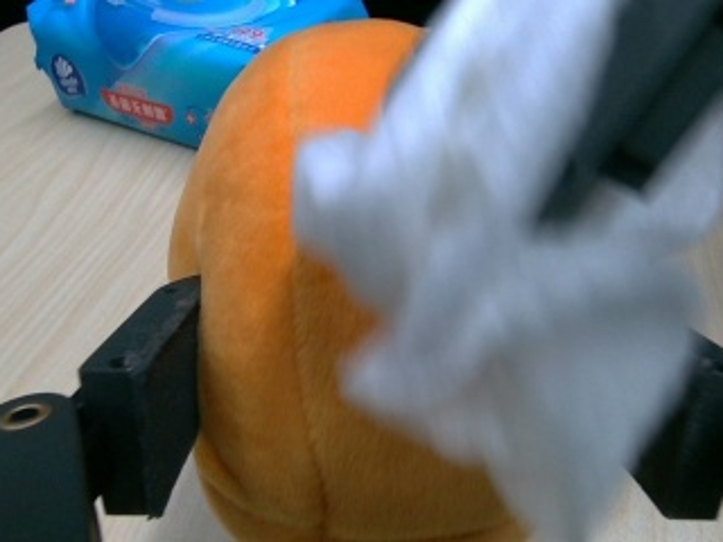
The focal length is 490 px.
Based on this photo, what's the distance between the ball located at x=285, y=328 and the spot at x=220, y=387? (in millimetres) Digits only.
16
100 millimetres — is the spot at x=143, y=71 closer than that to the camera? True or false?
False
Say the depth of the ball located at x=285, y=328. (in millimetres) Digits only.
70
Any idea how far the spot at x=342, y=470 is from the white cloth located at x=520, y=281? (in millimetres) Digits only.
41
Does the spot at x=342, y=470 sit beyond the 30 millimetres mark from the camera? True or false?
True
